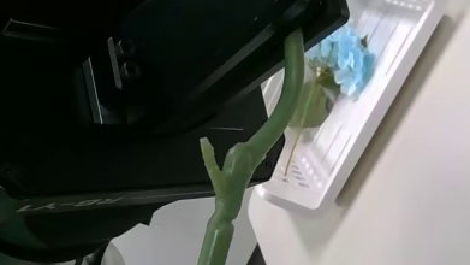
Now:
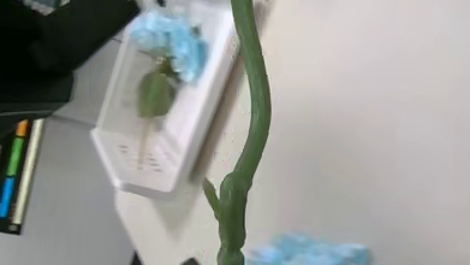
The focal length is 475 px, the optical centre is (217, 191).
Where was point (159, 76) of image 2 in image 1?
[315, 87]
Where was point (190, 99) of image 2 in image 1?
[347, 113]
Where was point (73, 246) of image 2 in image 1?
[193, 242]
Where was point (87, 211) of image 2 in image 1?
[210, 211]
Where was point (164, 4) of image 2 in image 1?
hidden
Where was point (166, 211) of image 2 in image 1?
[304, 228]
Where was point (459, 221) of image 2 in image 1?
out of view
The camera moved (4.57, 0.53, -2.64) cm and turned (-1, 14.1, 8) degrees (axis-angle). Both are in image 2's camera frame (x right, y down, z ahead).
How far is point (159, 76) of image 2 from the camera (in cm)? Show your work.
Match in image 1: (315, 87)
Lens distortion: small
Corrected for the turn = (315, 87) rotated by (1, -14.1, -8) degrees = (182, 76)
Disparity in x = 182 − 159 = 23 px
Pixels from centre = 182 − 217 = -35 px
Depth = (focal length × move right − pixels from centre × move ahead) ÷ disparity = (475 × 4.57 − (-35) × (-2.64)) ÷ 23 = (2170.75 − 92.4) ÷ 23 = 2078.35 ÷ 23 = 90.4 cm
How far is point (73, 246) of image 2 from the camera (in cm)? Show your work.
Match in image 1: (193, 242)
Lens distortion: small
Corrected for the turn = (193, 242) rotated by (1, -14.1, -8) degrees = (80, 247)
Disparity in x = 80 − 73 = 7 px, too small to triangulate
Depth ≈ 269.0 cm
